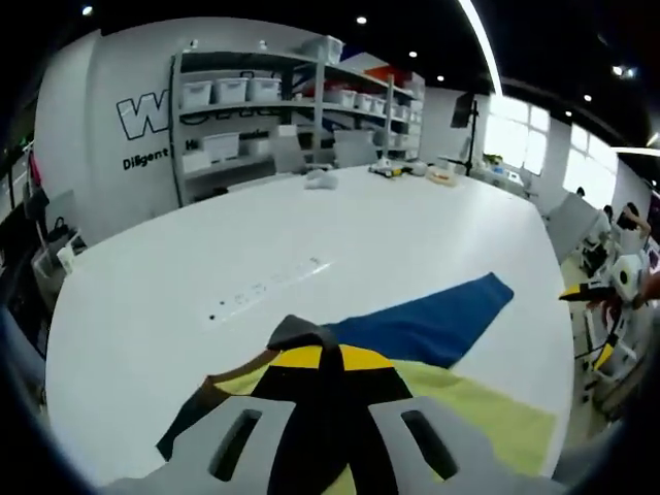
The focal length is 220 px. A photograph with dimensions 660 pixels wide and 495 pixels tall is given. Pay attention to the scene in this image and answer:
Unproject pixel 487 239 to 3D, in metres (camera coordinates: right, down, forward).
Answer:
(0.476, -0.023, 0.563)

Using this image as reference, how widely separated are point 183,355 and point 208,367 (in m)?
0.049

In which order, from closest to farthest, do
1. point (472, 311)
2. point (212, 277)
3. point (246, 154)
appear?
1. point (472, 311)
2. point (212, 277)
3. point (246, 154)

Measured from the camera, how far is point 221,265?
0.408m

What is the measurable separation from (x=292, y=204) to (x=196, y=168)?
139.7cm

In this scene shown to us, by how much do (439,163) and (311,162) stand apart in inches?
55.21

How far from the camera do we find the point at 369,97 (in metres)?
2.560

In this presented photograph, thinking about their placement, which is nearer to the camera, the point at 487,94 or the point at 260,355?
the point at 260,355

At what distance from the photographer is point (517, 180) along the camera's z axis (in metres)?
2.307

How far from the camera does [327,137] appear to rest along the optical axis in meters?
2.812

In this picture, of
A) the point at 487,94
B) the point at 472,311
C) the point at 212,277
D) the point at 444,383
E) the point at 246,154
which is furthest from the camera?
the point at 487,94

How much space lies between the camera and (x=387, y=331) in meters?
0.292

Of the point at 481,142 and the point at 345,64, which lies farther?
the point at 481,142

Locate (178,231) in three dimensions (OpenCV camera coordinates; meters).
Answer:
(-0.455, -0.046, 0.524)

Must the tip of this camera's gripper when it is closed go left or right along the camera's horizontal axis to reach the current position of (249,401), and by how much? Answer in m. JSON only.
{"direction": "left", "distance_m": 0.024}

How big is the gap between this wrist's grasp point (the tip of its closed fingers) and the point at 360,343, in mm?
172

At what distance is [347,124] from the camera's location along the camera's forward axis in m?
3.204

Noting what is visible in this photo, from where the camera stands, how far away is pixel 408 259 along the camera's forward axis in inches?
18.09

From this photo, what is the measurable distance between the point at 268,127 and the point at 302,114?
51.6 centimetres

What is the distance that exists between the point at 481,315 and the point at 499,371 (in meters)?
0.119

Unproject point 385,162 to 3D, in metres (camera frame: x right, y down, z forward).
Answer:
(0.279, -0.465, 1.121)

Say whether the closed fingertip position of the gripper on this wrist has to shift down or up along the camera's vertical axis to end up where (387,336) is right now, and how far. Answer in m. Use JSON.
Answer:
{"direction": "down", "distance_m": 0.075}

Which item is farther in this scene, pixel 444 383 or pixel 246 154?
pixel 246 154

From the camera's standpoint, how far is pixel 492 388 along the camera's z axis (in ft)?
0.634

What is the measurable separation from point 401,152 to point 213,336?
4412mm

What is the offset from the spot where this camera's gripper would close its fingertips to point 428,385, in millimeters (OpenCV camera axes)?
(120, 121, 91)

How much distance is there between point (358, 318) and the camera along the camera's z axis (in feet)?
1.022
